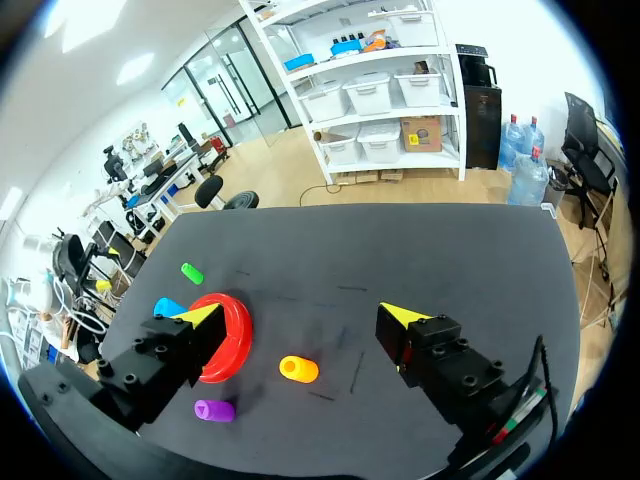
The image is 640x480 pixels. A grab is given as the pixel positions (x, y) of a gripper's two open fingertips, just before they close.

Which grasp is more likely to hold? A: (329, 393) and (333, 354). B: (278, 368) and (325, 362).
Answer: B

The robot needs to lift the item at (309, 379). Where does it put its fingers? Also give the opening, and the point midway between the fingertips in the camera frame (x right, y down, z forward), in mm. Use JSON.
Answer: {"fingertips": [[296, 388], [307, 352]], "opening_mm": 51, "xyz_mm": [-7, 169, 222]}

